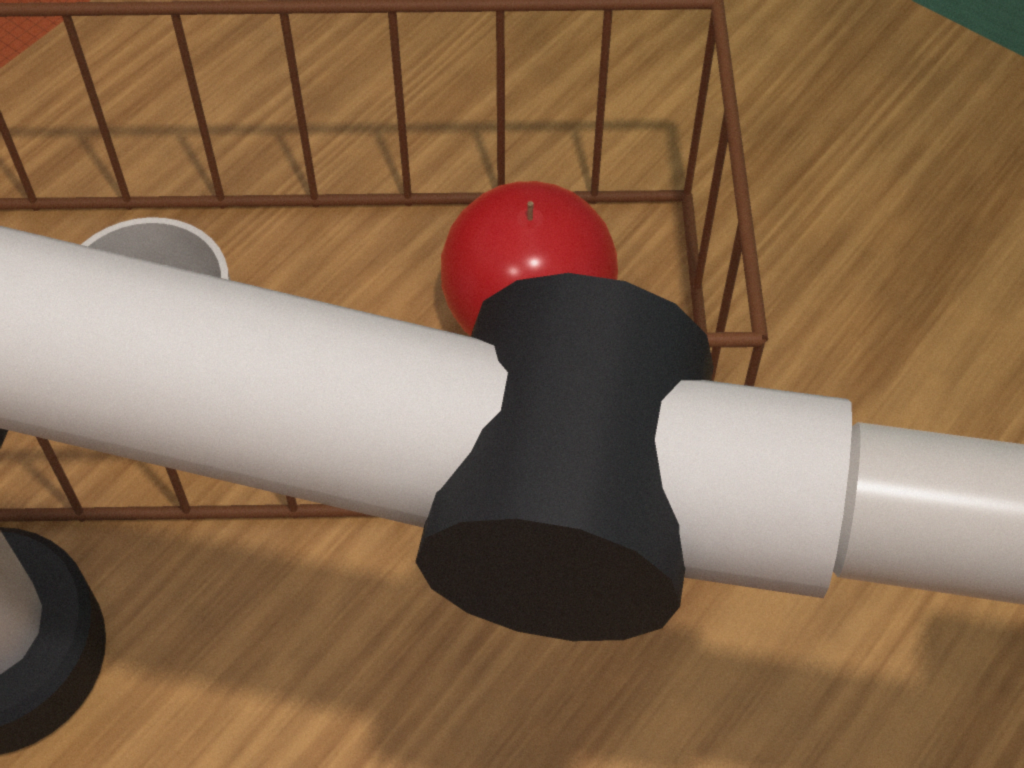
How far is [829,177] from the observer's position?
2.534 feet

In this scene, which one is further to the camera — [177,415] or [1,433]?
[1,433]

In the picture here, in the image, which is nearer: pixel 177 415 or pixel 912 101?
pixel 177 415

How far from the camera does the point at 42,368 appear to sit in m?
0.38

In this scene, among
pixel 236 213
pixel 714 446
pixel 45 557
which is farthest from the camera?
pixel 236 213

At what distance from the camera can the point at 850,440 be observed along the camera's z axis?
373 mm

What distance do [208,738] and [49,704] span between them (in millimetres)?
64

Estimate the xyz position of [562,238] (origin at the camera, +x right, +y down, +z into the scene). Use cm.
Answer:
(2.2, -6.3, 65.8)

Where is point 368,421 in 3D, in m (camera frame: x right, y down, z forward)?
(-0.036, 0.009, 0.376)

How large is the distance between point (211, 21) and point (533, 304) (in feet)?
1.65

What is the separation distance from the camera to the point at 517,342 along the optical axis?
1.274ft

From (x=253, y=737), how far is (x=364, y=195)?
0.918 ft

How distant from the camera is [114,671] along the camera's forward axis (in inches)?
24.70

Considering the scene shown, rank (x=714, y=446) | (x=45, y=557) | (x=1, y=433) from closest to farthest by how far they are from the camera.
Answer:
1. (x=714, y=446)
2. (x=1, y=433)
3. (x=45, y=557)

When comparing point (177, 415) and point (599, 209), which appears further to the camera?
point (599, 209)

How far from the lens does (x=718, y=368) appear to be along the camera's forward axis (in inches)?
27.92

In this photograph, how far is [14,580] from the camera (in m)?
0.57

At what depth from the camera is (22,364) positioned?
1.234 ft

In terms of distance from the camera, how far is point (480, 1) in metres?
0.65

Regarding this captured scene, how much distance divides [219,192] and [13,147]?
0.324 ft

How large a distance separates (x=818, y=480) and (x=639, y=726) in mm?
273

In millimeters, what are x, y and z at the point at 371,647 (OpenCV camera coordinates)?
(-59, 111, 633)

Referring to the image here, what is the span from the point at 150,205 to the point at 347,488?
16.23 inches
